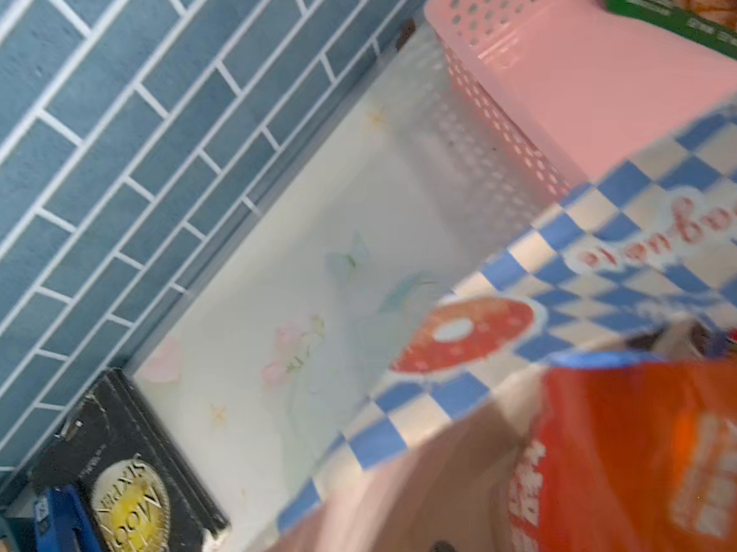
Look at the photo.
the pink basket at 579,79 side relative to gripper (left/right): right
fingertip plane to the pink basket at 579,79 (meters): 0.356
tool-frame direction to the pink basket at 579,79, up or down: up
